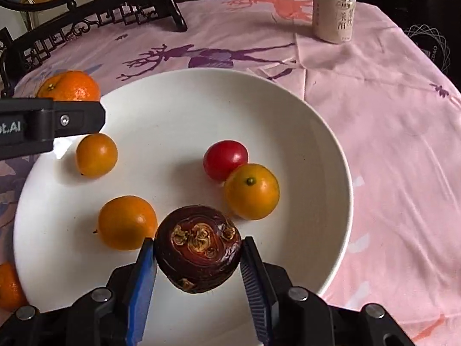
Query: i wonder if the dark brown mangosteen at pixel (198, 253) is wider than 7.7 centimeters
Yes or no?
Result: no
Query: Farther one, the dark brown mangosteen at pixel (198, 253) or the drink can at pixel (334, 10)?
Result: The drink can is the farther one.
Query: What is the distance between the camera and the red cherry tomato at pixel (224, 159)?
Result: Approximately 18.2 centimeters.
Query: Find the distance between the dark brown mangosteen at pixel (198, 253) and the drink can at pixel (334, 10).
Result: Approximately 36.4 centimeters.
